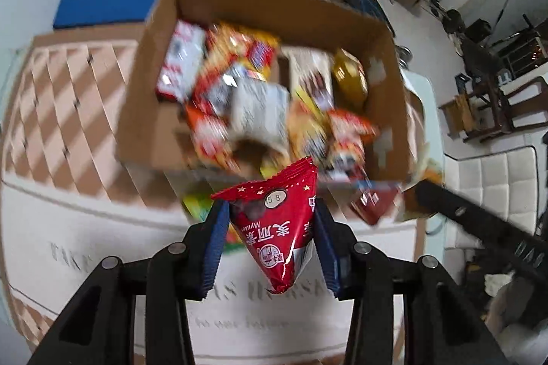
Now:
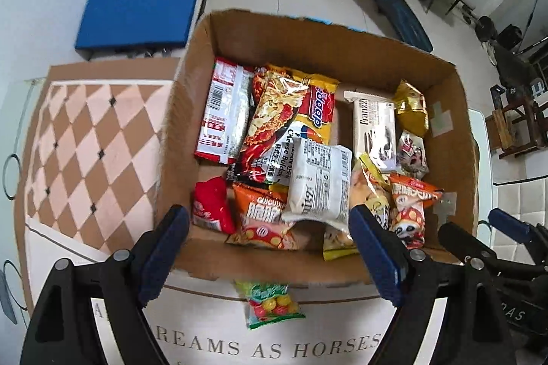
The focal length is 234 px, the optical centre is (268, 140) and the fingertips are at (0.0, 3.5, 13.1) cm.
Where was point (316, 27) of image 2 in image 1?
out of view
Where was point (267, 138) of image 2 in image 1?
[215, 79]
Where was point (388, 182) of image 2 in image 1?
[326, 118]
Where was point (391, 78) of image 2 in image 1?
[330, 36]
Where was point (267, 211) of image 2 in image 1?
[214, 133]
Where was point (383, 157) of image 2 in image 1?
[319, 96]
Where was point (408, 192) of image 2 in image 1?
[344, 124]
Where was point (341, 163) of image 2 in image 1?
[276, 95]
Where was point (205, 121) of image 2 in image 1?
[165, 66]
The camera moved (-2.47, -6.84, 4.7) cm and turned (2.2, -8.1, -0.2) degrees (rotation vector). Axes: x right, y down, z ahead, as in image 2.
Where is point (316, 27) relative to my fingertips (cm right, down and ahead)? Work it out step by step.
In image 1: out of view, so can't triangulate
Depth: about 22.3 cm
Right of the camera: about 5.0 cm
Down from the camera: about -12.0 cm
From the fingertips = (right, down, depth) - fingertips = (5.0, -12.0, 22.3) - (0.0, 3.5, 13.1) = (5.0, -15.5, 9.2) cm
If I closed now, would that point be between the fingertips? no
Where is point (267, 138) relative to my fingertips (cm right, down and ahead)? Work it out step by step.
In image 1: (215, 79)
Lens distortion: too large to triangulate
Depth: about 24.9 cm
Right of the camera = (x - centre x) * depth / focal length = (267 - 268) * 24.9 / 234 = -0.1 cm
Down from the camera = (y - centre y) * depth / focal length = (138 - 140) * 24.9 / 234 = -0.2 cm
From the fingertips = (right, down, depth) - fingertips = (-0.1, -0.2, 24.9) - (0.0, 3.5, 13.1) = (-0.1, -3.7, 11.8) cm
If I closed now, would that point be between the fingertips? no
